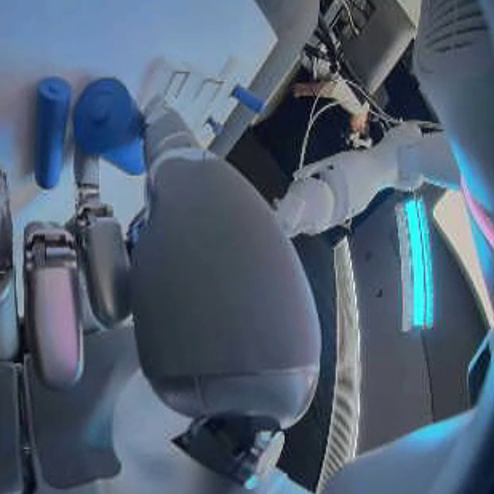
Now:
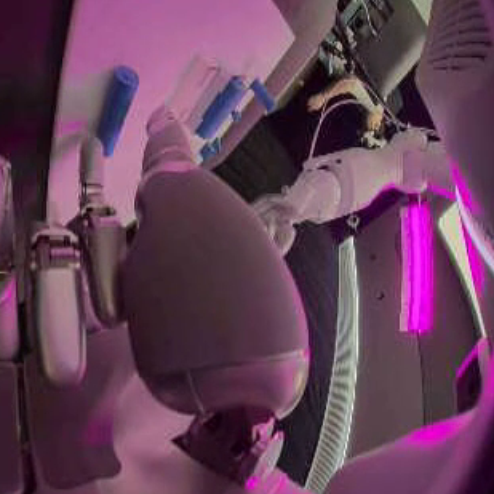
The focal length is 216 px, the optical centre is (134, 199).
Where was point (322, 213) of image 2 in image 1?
[317, 223]
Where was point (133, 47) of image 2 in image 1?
[67, 49]
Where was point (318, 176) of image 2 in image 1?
[310, 185]
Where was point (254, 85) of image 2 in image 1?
[237, 92]
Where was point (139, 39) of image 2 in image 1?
[74, 38]
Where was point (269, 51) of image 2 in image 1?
[251, 55]
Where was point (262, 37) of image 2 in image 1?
[242, 37]
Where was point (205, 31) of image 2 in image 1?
[168, 26]
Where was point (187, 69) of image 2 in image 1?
[151, 76]
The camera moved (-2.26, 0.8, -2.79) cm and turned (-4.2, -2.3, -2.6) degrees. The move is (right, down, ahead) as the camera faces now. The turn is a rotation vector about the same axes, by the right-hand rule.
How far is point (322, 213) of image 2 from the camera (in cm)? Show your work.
Same point in image 1: (317, 223)
Lens distortion: too large to triangulate
Depth ≈ 32.9 cm
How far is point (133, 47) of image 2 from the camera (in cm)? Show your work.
Same point in image 1: (67, 49)
Lens distortion: too large to triangulate
Depth ≈ 10.6 cm
